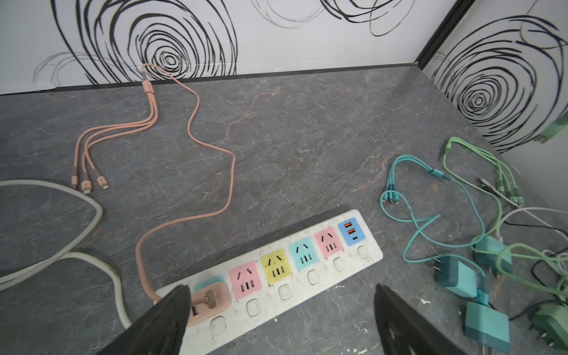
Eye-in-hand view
(1) Reading the scene right to left like a line of text, which comes first, the white power strip at pixel x=344, y=249 or the plug at pixel x=456, y=276? Format: JSON
Solution: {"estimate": "the plug"}
(2) Spin the picture half a turn in its own plane. Which side of the white power strip at pixel x=344, y=249 is the plug at pixel x=456, y=276 on then, right or left? Format: JSON
Solution: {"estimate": "left"}
